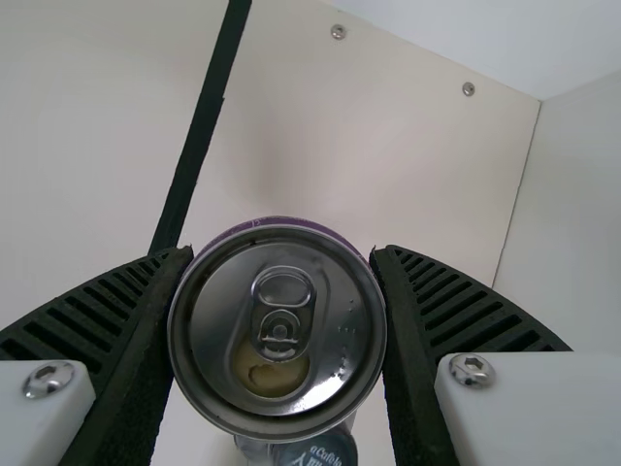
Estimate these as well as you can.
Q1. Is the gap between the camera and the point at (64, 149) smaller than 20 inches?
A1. Yes

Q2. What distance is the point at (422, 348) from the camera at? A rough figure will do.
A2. About 3 inches

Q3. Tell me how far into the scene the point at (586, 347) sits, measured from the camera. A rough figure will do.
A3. About 11 inches

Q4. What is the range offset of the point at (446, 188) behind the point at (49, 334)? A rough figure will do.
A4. About 12 inches

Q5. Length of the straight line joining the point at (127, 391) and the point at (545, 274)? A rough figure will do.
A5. About 14 inches

